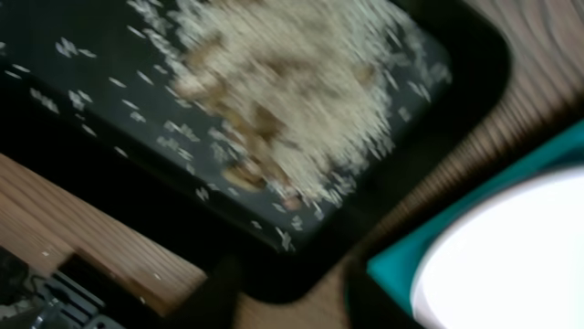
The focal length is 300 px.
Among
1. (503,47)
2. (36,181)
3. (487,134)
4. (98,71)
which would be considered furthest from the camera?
(36,181)

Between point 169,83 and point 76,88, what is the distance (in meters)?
0.068

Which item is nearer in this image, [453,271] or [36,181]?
[453,271]

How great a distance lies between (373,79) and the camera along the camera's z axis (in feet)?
0.500

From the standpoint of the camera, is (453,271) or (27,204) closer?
(453,271)

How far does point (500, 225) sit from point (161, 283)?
0.265m

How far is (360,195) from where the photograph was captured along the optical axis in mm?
184

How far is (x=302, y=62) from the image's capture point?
152 mm

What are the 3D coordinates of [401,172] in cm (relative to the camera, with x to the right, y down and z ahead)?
(6.2, 0.4, 17.0)

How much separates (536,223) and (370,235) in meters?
0.095

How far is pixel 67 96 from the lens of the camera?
193 mm

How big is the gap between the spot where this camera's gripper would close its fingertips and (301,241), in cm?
11.6

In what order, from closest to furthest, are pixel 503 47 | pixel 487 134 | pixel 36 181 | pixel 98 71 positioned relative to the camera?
1. pixel 503 47
2. pixel 487 134
3. pixel 98 71
4. pixel 36 181

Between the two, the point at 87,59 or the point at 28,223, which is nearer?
the point at 87,59

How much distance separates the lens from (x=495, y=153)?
165 mm

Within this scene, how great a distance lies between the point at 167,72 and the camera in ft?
0.565

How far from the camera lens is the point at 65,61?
0.183 metres

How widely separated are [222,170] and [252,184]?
22 mm

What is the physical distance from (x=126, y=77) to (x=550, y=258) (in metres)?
0.281

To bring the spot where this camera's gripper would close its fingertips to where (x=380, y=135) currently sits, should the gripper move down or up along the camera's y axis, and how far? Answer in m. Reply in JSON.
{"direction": "up", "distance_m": 0.050}

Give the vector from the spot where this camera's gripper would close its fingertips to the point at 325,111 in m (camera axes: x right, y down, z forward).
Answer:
(0.018, -0.063, 0.065)

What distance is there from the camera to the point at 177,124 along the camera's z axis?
0.616 feet

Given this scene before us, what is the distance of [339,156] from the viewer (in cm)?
17.5

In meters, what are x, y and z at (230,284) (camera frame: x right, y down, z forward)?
(-0.016, 0.031, 0.076)

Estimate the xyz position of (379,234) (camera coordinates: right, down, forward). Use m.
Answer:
(0.059, 0.047, 0.201)

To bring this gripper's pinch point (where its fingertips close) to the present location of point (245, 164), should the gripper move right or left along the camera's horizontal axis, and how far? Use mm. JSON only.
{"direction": "left", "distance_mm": 30}

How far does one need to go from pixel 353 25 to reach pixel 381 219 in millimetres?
110
